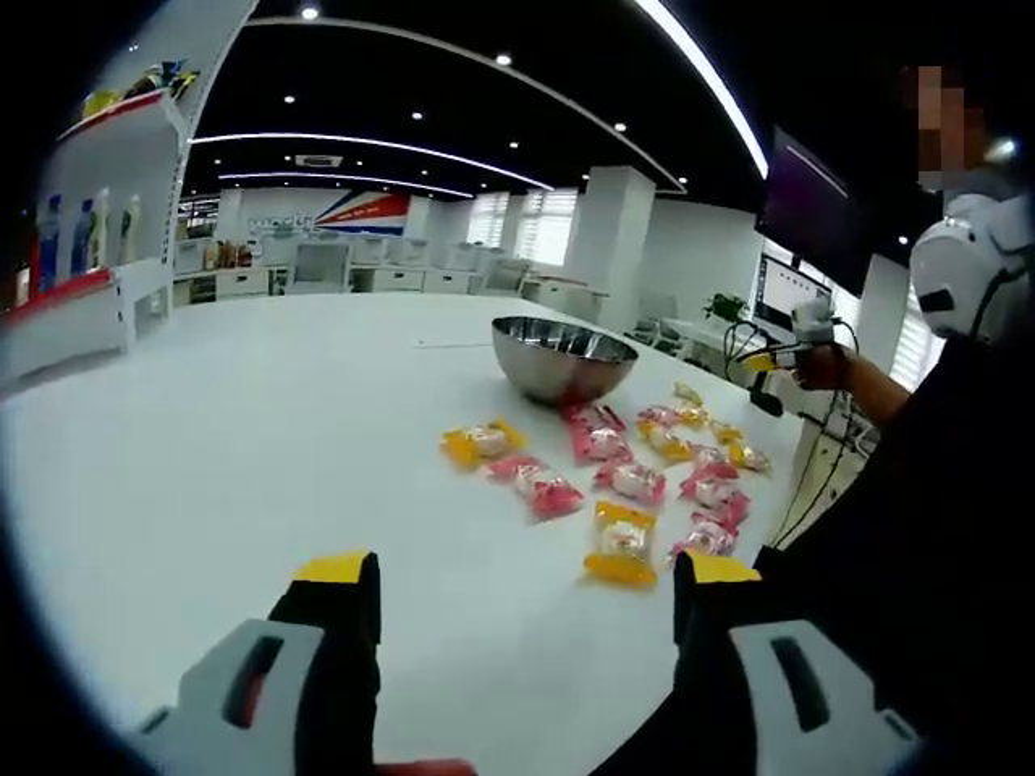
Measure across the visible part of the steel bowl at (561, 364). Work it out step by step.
Actual size ≈ 15.7 cm
Edges: (496, 351), (624, 377)
Size in pixels = sqrt((624 - 496)^2 + (377 - 351)^2) = 131 px
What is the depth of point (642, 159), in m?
3.493
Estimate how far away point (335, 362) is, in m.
0.448
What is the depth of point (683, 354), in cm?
228.6
